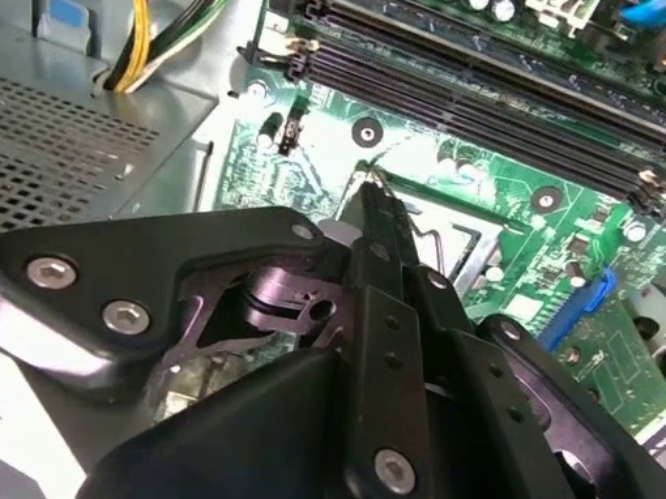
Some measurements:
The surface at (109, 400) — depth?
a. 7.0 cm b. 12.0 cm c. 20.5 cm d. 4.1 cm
a
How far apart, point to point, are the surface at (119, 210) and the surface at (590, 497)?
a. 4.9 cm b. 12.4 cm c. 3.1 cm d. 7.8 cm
b
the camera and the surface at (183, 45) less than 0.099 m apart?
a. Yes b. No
b
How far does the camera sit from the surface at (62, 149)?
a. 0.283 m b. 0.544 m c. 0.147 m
c
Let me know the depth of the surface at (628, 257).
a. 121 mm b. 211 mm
b
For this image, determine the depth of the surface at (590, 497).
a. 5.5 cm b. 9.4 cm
b
